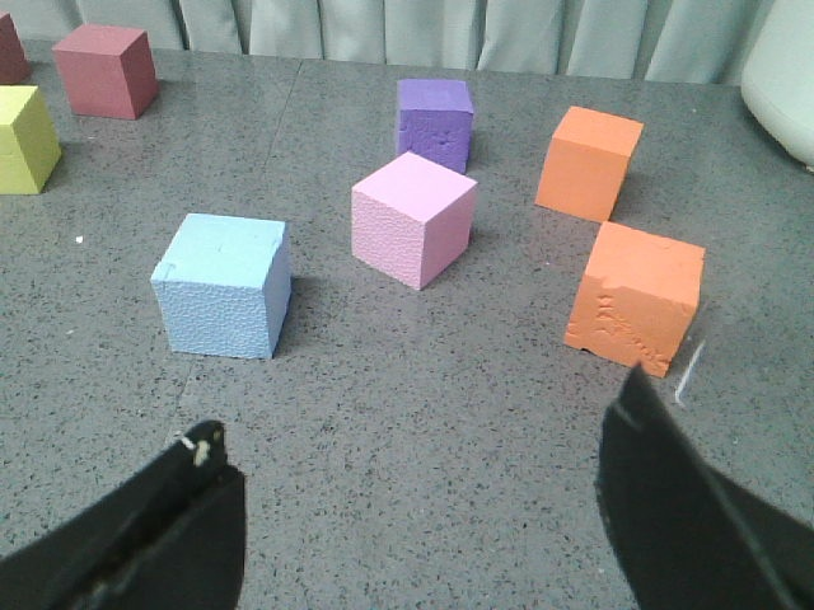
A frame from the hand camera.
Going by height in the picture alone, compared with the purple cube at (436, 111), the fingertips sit lower.
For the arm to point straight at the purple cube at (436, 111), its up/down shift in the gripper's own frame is 29 millimeters up.
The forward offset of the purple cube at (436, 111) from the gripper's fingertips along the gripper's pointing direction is 419 millimeters.
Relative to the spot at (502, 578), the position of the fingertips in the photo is higher.
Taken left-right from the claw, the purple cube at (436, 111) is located 21 millimeters to the right.
